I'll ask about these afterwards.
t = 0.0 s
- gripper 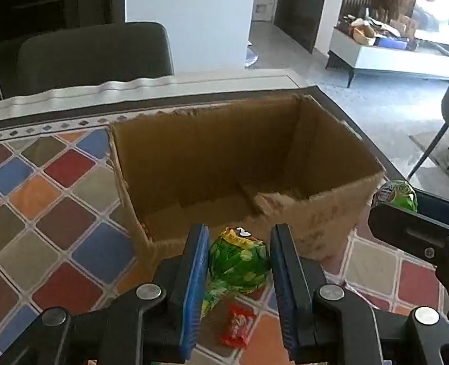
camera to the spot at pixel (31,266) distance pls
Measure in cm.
32.7cm.
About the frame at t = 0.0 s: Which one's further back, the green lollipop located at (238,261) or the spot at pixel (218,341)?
The spot at pixel (218,341).
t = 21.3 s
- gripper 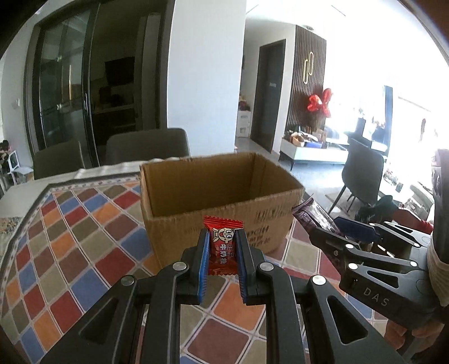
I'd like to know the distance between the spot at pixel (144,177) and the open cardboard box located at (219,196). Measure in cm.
16.6cm.
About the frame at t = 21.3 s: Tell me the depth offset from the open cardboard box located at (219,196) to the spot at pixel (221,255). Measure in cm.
-26.6cm.
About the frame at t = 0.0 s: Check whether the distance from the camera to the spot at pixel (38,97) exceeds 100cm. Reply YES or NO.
NO.
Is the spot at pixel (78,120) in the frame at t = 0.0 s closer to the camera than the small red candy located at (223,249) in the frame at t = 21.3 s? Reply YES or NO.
NO.
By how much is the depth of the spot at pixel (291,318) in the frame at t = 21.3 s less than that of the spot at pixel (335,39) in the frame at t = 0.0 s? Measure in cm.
225.4cm.
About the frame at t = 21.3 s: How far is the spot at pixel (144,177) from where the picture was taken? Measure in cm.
26.7cm.
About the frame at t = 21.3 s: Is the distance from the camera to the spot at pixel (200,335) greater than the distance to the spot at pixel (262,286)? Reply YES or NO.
YES.
